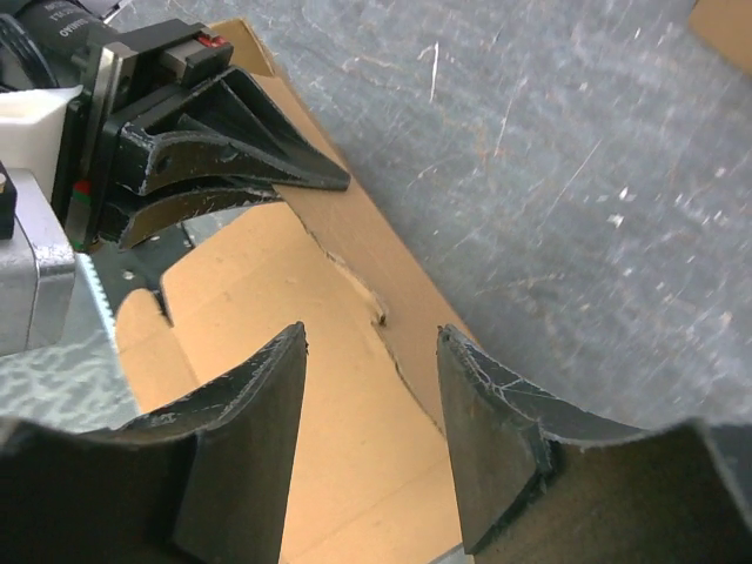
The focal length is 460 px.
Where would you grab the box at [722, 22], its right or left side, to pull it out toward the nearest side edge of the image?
Right.

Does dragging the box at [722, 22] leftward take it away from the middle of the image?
No.

